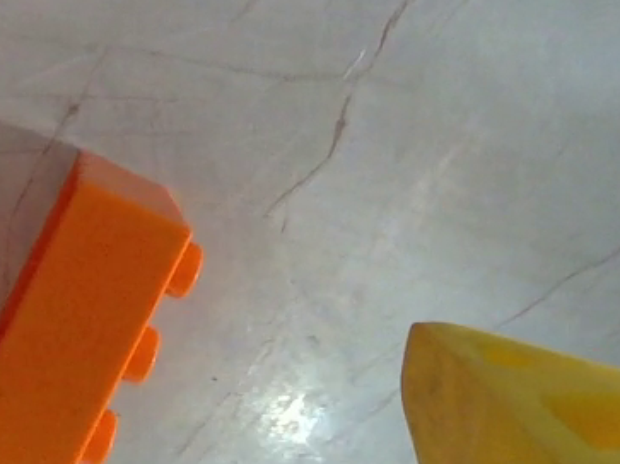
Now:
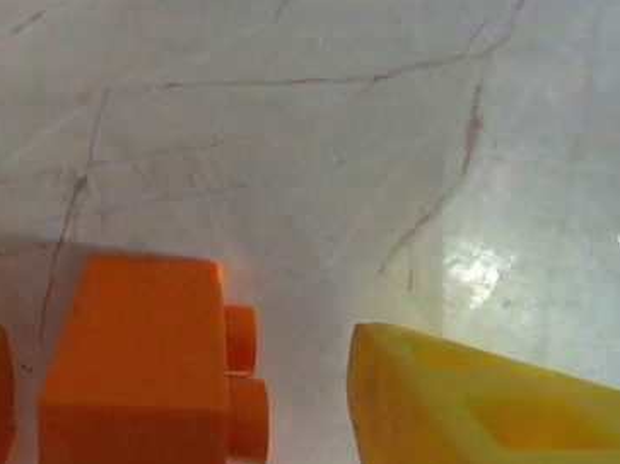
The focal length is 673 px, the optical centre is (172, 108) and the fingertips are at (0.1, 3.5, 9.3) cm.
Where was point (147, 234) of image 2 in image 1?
[111, 156]
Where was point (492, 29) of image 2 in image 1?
[360, 63]
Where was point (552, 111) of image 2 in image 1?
[389, 125]
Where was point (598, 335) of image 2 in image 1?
[396, 288]
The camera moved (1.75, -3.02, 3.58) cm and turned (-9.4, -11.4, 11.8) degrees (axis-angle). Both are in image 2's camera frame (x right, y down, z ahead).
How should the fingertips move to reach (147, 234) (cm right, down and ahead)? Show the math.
Same point in image 1: (111, 156)
Lens distortion: small
Corrected for the turn = (111, 156) rotated by (9.4, 11.4, -11.8) degrees = (244, 43)
Disparity in y = 43 - 234 = -191 px
Pixels from centre = 43 - 108 = -65 px
Depth = (focal length × move down - pixels from centre × move ahead) / disparity = (673 × (-3.02) - (-65) × 3.58) / (-191) = (-2032.46 - (-232.7)) / (-191) = -1799.76 / (-191) = 9.4 cm
Right of the camera = (x - centre x) × depth / focal length = (147 - 172) × 9.4 / 673 = -0.3 cm
Down from the camera = (y - centre y) × depth / focal length = (234 - 108) × 9.4 / 673 = 1.8 cm
From the fingertips = (right, down, depth) - fingertips = (-0.3, 1.8, 9.4) - (0.1, 3.5, 9.3) = (-0.4, -1.7, 0.1) cm
Would closing now pinch that exact spot? maybe
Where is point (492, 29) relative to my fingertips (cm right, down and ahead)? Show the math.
Same point in image 1: (360, 63)
Lens distortion: small
Corrected for the turn = (360, 63) rotated by (9.4, 11.4, -11.8) degrees = (496, -115)
Disparity in y = -115 - 29 = -144 px
Pixels from centre = -115 - 108 = -223 px
Depth = (focal length × move down - pixels from centre × move ahead) / disparity = (673 × (-3.02) - (-223) × 3.58) / (-144) = (-2032.46 - (-798.34)) / (-144) = -1234.12 / (-144) = 8.6 cm
Right of the camera = (x - centre x) × depth / focal length = (492 - 172) × 8.6 / 673 = 4.1 cm
Down from the camera = (y - centre y) × depth / focal length = (29 - 108) × 8.6 / 673 = -1.0 cm
From the fingertips = (right, down, depth) - fingertips = (4.1, -1.0, 8.6) - (0.1, 3.5, 9.3) = (4.0, -4.5, -0.7) cm
Would closing now pinch that exact spot? no
